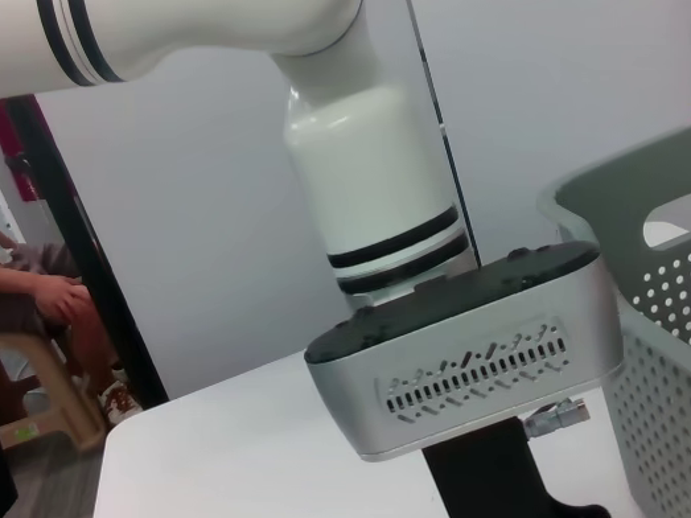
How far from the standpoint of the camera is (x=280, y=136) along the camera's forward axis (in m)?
0.808

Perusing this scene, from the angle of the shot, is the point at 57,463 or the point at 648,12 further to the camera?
the point at 57,463

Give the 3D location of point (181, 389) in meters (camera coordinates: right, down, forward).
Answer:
(-0.185, 0.147, 0.910)

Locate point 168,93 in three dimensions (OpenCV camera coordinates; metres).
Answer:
(-0.174, -0.163, 0.793)

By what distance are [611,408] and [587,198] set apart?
11.2 cm

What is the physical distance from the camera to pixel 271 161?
2.696ft

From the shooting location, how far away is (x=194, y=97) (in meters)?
0.795

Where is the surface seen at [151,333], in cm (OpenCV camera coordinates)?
(-21.4, 8.2, 88.5)

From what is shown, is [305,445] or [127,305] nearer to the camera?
[305,445]

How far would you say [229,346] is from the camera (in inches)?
35.16

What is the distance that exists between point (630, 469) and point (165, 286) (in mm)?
561

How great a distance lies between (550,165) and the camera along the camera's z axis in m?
0.859

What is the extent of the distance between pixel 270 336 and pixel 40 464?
1.695 metres

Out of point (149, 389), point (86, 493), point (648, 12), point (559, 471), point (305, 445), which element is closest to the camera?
point (559, 471)

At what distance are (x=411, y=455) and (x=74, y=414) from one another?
5.715ft

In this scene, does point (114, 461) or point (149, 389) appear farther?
point (149, 389)

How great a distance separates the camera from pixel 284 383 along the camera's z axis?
734 mm

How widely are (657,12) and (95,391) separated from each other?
185.1 centimetres

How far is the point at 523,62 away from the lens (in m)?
0.819

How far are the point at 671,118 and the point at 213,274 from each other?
1.663 ft

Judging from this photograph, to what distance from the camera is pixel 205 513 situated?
58.7cm

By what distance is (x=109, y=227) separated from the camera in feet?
2.756

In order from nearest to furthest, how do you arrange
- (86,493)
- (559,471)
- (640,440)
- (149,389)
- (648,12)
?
(640,440)
(559,471)
(648,12)
(149,389)
(86,493)
